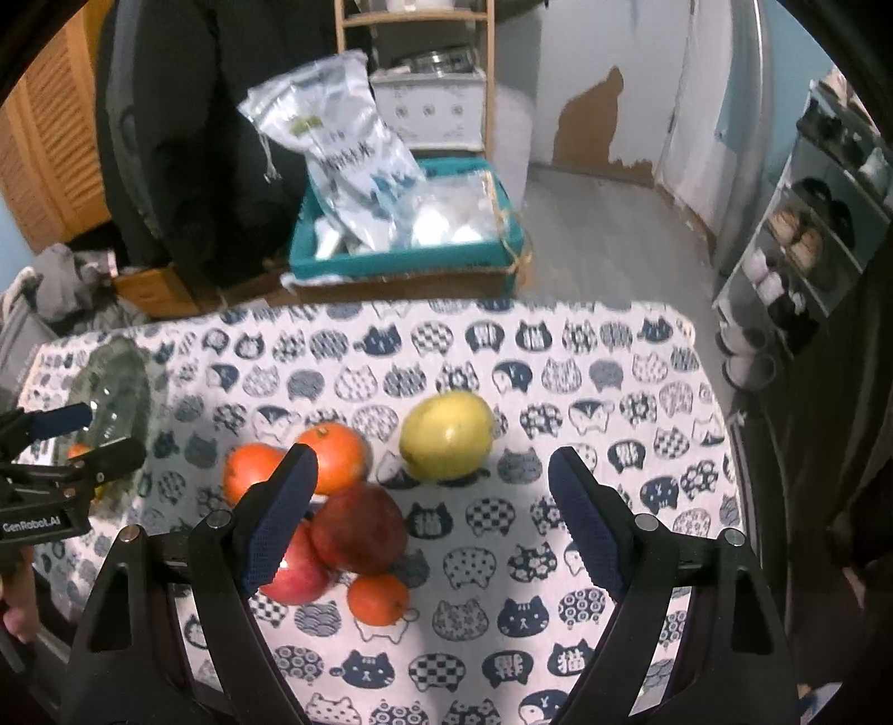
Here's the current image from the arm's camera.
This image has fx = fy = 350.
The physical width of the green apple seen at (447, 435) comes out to 0.078 m.
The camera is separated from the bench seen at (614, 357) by 0.332 m.
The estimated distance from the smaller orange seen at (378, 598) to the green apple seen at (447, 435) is 0.132 m.
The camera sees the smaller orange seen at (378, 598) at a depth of 0.196 m.
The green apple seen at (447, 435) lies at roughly 0.250 m from the camera.
